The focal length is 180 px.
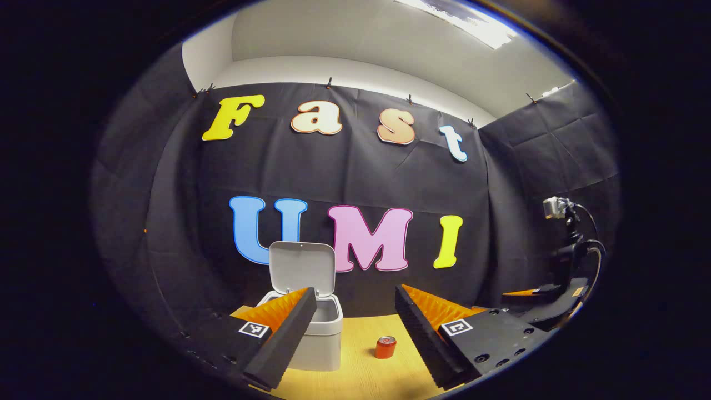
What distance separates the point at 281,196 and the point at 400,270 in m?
0.620

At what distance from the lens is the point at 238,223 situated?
0.601 meters

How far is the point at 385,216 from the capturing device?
2.359ft

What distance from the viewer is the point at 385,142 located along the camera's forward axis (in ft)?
2.567

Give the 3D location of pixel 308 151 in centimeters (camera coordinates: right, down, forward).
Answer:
(-20.2, -26.0, 69.9)

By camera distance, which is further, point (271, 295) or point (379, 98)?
point (379, 98)

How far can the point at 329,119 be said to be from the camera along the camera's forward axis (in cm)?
73.5

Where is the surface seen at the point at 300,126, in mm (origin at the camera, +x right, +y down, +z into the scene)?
(-252, -407, 703)

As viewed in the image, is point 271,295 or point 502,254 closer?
point 271,295

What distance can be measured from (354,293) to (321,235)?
33.2 cm

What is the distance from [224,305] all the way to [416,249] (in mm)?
1013

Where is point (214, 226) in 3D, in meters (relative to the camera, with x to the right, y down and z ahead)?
(-0.611, 0.101, 0.578)

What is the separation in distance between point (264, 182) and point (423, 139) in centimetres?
80.2

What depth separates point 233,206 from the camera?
0.598 metres

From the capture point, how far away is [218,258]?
0.580m

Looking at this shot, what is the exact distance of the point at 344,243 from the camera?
685mm

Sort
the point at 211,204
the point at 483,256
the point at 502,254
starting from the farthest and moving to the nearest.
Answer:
the point at 483,256
the point at 502,254
the point at 211,204

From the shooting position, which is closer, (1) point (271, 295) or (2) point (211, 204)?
(1) point (271, 295)

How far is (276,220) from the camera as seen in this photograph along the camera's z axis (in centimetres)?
64.3

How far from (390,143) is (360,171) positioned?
0.235 meters

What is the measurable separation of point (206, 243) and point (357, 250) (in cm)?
68.5

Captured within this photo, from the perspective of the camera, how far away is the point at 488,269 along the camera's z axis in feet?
2.567

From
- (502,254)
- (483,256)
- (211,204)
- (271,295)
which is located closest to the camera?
(271,295)
